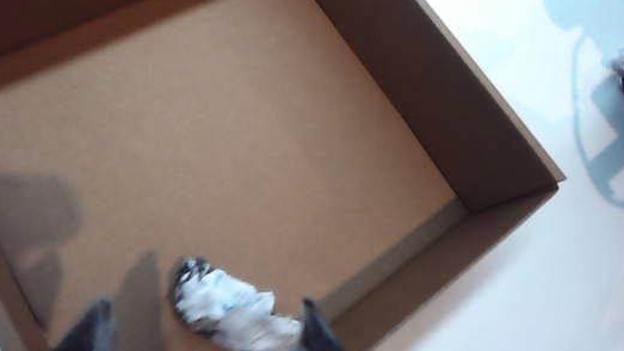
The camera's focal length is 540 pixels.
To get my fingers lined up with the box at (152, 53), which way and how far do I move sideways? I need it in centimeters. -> It comes to 4.6cm to the left.
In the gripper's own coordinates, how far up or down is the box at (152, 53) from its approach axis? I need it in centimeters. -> Shift 3.0cm down.
